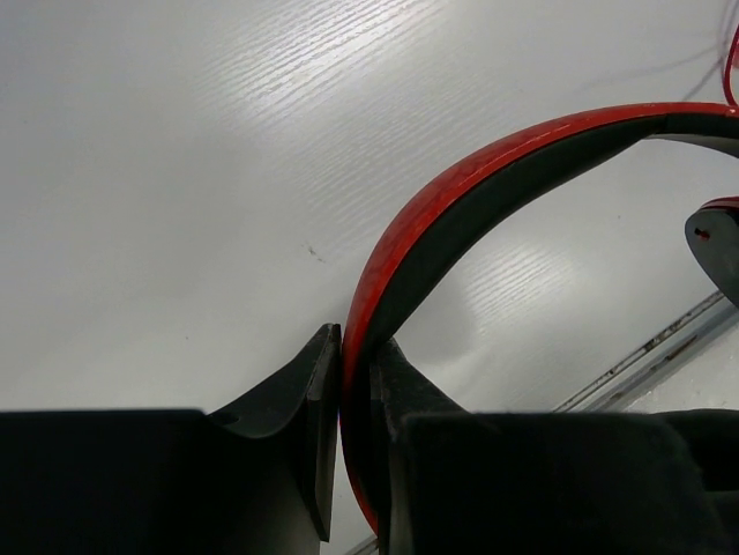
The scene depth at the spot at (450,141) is 28.5 cm.
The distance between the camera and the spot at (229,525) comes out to 4.2 cm.
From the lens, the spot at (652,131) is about 10.7 cm away.
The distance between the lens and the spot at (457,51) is 27.8 cm.
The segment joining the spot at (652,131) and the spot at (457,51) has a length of 20.2 cm.
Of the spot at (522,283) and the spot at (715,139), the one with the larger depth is the spot at (522,283).
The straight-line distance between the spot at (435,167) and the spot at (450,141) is 1.9 cm.
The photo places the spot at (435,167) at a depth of 28.5 cm.
